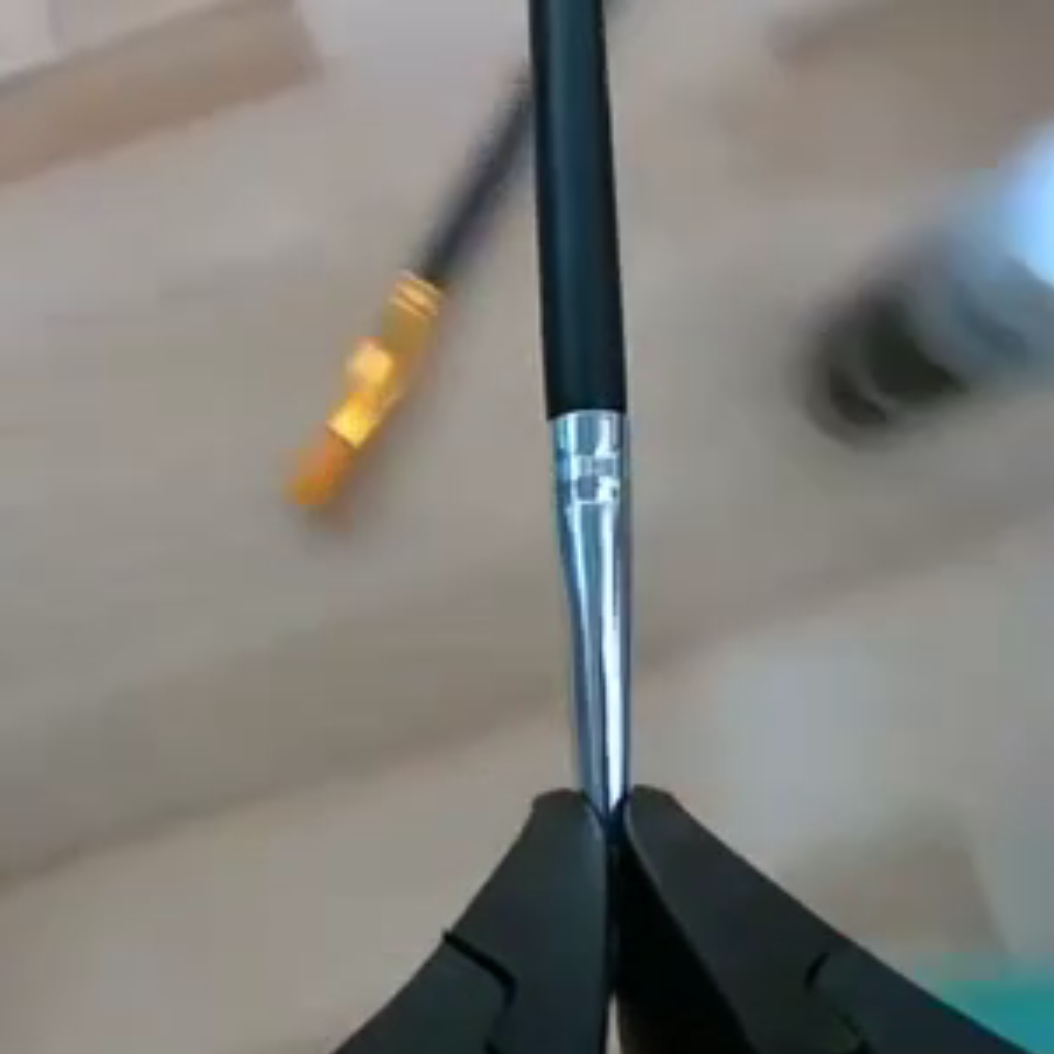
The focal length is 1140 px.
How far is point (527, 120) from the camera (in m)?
0.254
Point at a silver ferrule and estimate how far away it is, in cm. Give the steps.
Location: (590, 432)
Edge pixels: (591, 411), (591, 803)
Span in the image = 803 - 411 = 392 px
Physical span ≈ 3.5 cm
Distance from the camera = focal length * physical span / span in the image = 1140 * 3.5 / 392 = 10.2 cm
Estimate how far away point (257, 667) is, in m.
0.258
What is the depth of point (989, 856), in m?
0.269
